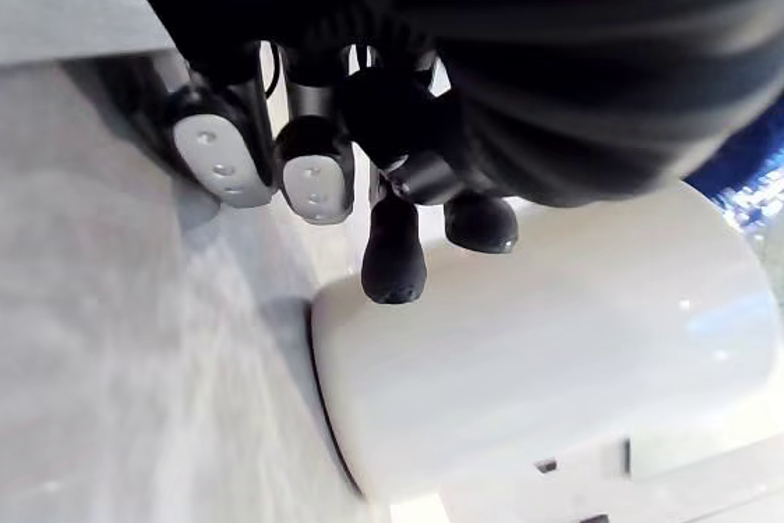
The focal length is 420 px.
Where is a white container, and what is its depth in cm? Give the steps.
Location: (627, 318)
Endpoints: (323, 393), (762, 269)
Size in pixels = √((762 - 323)² + (393 - 269)²) = 456 px
True size ≈ 13.5 cm
Depth = focal length · true size / size in pixels = 420 · 13.5 / 456 = 12.4 cm
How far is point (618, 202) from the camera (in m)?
0.132
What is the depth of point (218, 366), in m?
0.082
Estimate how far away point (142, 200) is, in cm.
7.9
